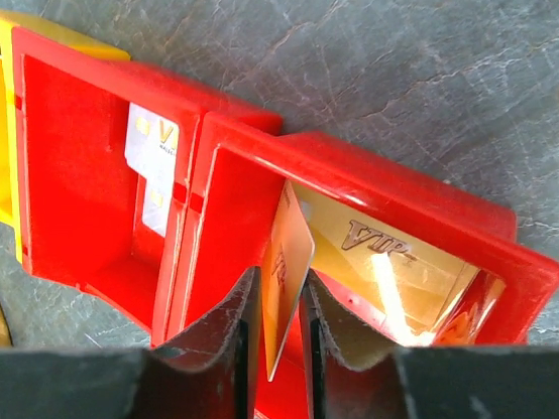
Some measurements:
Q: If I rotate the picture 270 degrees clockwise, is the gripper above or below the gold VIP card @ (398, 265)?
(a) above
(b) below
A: (b) below
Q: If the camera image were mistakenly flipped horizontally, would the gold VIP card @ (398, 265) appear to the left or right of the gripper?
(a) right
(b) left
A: (b) left
